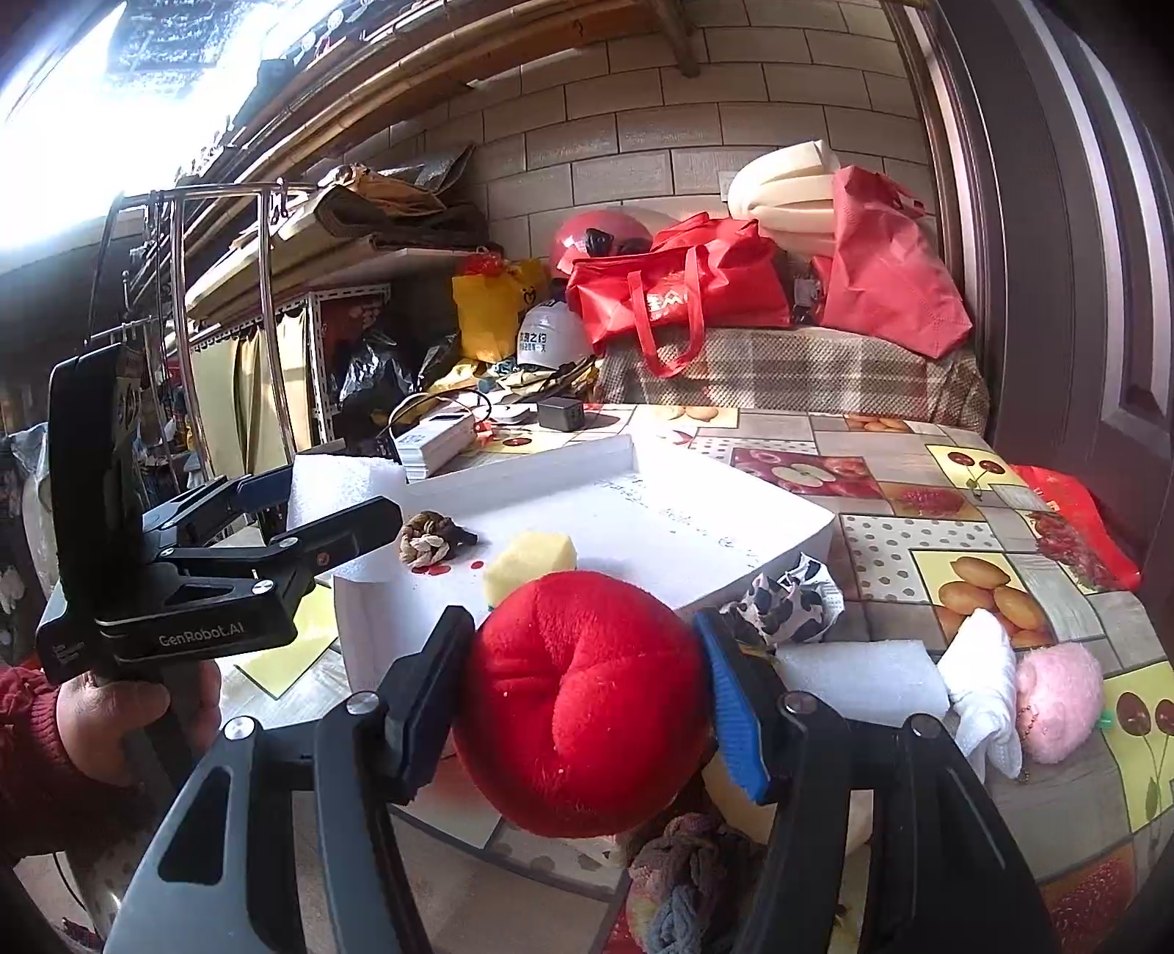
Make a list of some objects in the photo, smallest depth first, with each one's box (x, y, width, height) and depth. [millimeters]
1. white foam block: [776, 641, 174, 86], 165 mm
2. white foam block: [287, 455, 120, 127], 190 mm
3. yellow sponge: [483, 531, 94, 77], 274 mm
4. white cardboard box: [333, 435, 501, 256], 349 mm
5. white foam block: [728, 140, 111, 79], 547 mm
6. red tote bag: [817, 166, 154, 194], 548 mm
7. small black box: [537, 397, 48, 35], 635 mm
8. red tote bag: [566, 213, 224, 165], 678 mm
9. white helmet: [517, 300, 75, 69], 948 mm
10. yellow bag: [452, 259, 95, 104], 964 mm

